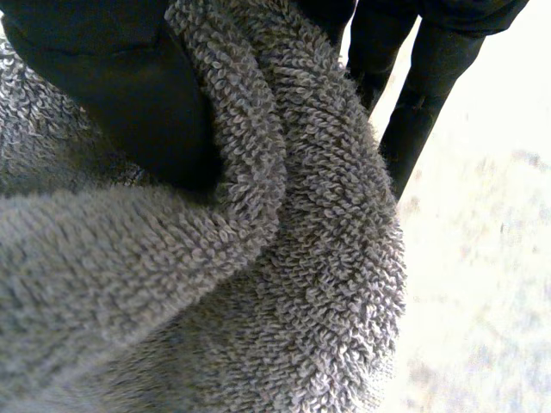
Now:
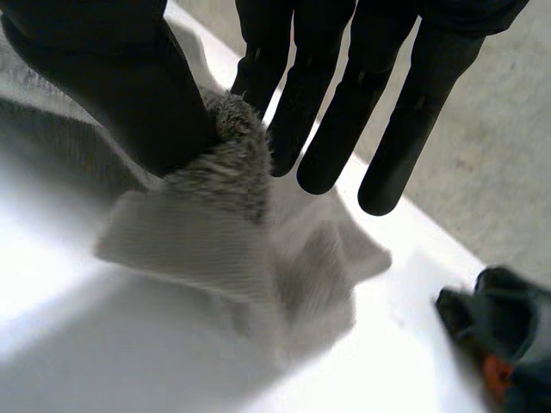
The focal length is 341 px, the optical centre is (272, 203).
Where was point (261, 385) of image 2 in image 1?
out of view
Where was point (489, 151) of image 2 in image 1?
[436, 396]
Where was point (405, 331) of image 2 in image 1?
out of view
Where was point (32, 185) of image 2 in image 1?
out of view
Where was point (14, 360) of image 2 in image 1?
out of view
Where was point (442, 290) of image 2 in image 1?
out of view
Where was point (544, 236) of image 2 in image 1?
out of view
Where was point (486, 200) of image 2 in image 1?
out of view
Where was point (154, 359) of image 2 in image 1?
out of view
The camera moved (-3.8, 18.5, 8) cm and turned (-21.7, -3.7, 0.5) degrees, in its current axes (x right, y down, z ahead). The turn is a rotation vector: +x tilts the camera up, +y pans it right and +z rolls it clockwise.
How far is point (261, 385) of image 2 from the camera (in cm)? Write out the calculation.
Match in image 1: out of view, so can't triangulate
Estimated depth ≈ 18.1 cm
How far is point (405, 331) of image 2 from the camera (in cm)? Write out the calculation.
Match in image 1: out of view, so can't triangulate
Estimated depth ≈ 29.4 cm
